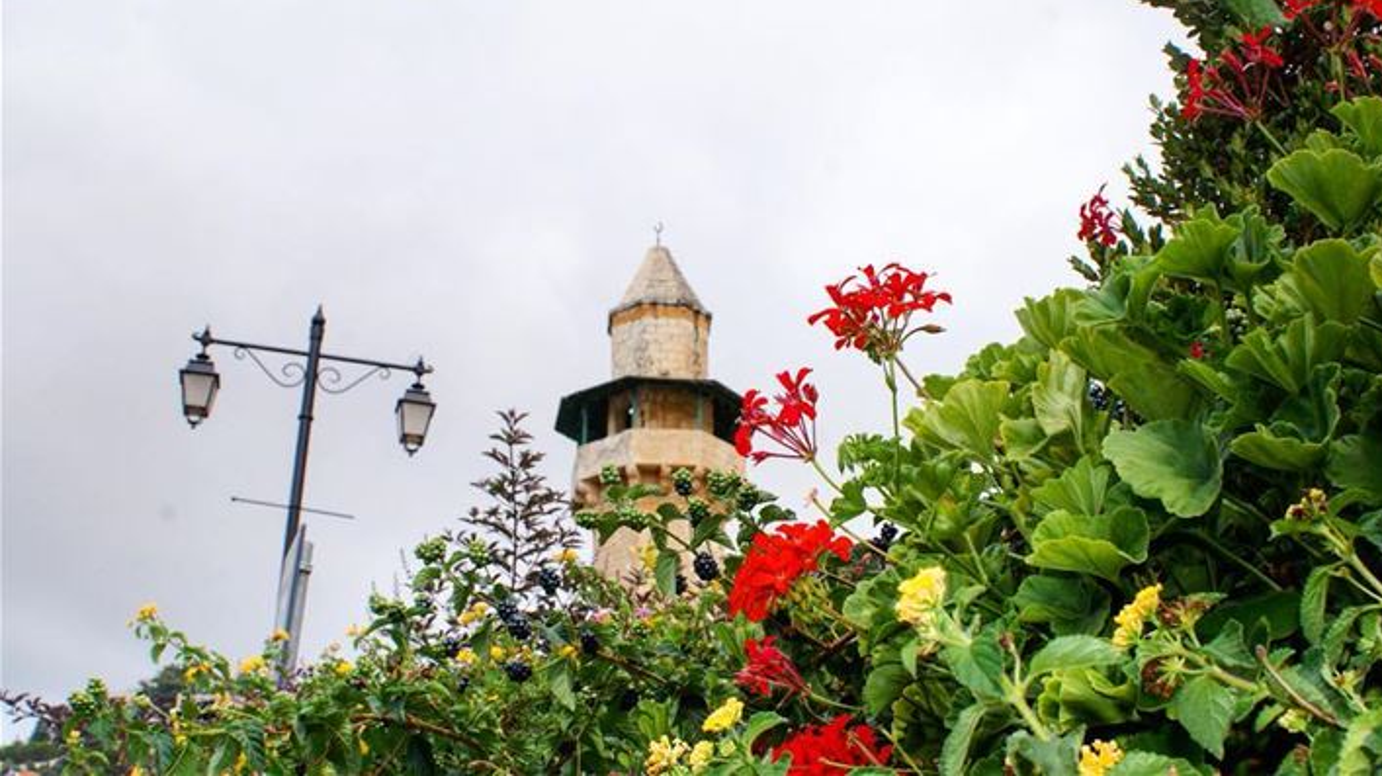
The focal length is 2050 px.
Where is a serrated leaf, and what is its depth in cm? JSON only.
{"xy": [1167, 464], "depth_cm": 102.0}
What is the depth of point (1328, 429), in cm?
97.5
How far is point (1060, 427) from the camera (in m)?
1.10
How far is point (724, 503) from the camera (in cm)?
144.4
